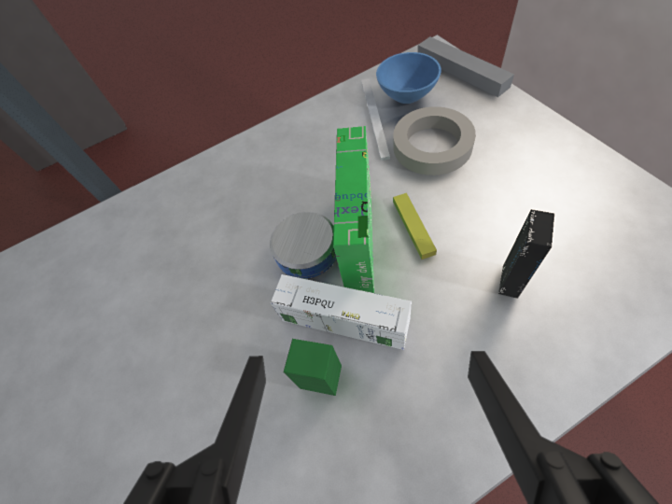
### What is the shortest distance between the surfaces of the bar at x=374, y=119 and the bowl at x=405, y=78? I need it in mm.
22

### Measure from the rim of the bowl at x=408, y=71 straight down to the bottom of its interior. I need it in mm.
43

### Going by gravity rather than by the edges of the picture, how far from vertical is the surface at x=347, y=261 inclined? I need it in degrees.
0

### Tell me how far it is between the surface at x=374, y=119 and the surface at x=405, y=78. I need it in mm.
100

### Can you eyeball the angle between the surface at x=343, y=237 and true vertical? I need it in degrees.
90

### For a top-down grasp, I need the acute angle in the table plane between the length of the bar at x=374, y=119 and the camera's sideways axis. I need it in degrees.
83

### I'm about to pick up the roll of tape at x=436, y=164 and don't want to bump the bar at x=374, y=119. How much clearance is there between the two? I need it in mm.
8

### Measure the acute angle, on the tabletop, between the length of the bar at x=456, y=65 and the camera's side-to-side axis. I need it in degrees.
49

